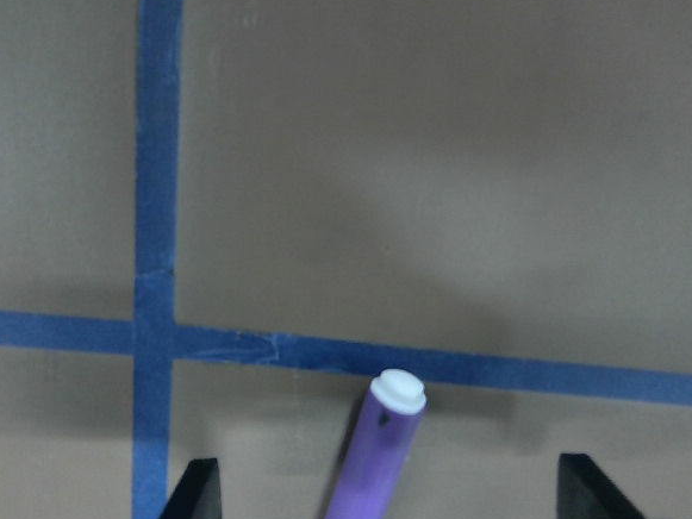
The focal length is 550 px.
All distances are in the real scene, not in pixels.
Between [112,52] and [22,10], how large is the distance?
0.068 ft

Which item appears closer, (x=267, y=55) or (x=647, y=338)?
(x=267, y=55)

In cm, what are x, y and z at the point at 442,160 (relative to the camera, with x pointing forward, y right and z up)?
(13.7, 2.4, 2.4)

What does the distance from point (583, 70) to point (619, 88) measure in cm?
1.0

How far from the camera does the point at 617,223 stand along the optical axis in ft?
0.47

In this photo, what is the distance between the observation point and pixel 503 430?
0.16 m

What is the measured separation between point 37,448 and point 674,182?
0.19 m

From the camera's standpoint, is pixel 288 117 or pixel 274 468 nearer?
pixel 288 117

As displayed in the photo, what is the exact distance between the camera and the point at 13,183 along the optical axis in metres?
0.13

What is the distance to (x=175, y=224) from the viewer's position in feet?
0.45

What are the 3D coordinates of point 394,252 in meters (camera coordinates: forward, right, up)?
(0.143, 0.013, 0.002)

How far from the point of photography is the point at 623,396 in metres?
0.16

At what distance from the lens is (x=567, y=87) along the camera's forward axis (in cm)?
13.3

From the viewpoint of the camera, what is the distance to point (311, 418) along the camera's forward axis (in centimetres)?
15.5

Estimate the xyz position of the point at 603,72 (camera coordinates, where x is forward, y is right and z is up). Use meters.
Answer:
(0.133, 0.061, 0.045)

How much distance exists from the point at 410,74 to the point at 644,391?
11.1cm

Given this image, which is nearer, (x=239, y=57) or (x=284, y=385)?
(x=239, y=57)

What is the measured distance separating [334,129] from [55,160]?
6.7cm

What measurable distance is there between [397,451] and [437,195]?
0.225ft

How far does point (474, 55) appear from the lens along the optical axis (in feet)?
0.43

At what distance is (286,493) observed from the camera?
0.531ft
